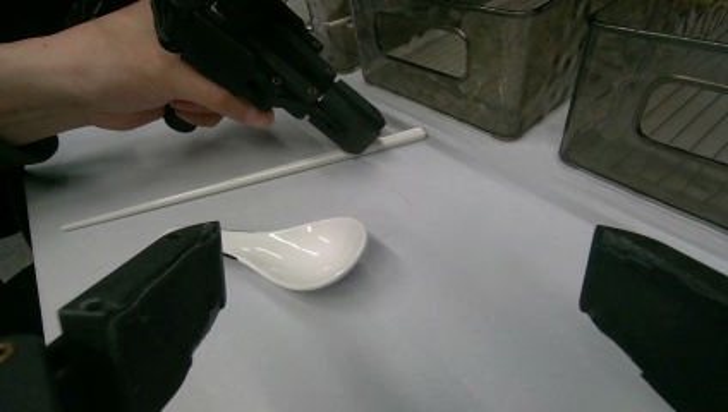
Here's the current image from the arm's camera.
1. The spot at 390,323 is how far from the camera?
16.1 cm.
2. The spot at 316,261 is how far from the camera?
17.7 cm.
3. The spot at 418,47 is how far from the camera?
34.2 cm.
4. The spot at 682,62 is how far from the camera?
14.6 cm.
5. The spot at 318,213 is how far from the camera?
21.7 cm.
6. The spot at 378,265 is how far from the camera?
18.3 cm.
